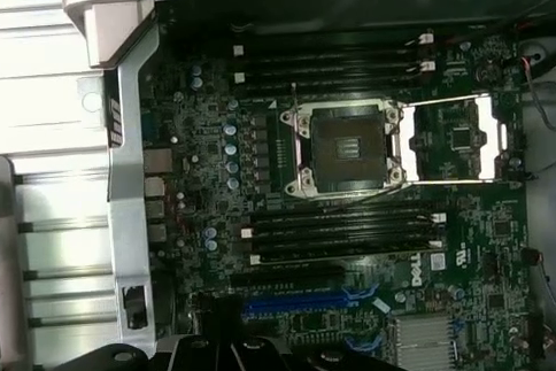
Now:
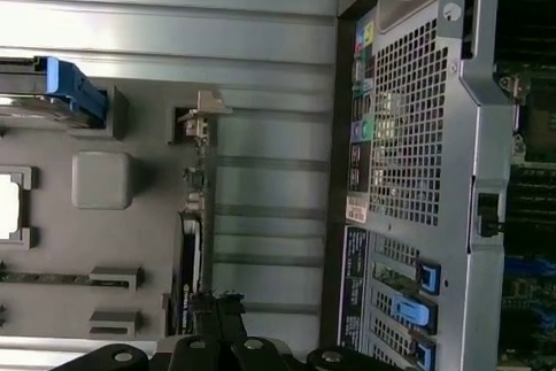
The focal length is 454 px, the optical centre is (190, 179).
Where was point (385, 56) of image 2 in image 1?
hidden
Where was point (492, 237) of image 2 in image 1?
[143, 328]
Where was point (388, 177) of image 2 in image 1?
hidden
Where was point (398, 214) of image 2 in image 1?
hidden
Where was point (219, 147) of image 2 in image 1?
[19, 215]
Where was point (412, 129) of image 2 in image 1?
hidden
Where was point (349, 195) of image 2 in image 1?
hidden
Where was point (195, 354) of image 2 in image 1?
on the gripper
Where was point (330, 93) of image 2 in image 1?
hidden
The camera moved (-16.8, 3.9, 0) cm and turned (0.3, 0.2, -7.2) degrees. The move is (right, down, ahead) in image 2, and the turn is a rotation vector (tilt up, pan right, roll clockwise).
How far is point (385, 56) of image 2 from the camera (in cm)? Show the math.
In image 1: hidden, so can't triangulate
Depth ≈ 29.8 cm
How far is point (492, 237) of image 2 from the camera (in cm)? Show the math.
In image 1: (143, 328)
Lens distortion: small
Corrected for the turn = (143, 328) rotated by (-0.3, -0.2, 7.2) degrees = (123, 324)
Shift in x = 123 - 492 = -369 px
Pixels from centre = 123 - 190 = -67 px
Depth = (focal length × move right - pixels from centre × move ahead) / shift = (454 × (-16.8) - (-67) × 0) / (-369) = (-7627.2 - 0) / (-369) = -7627.2 / (-369) = 20.7 cm
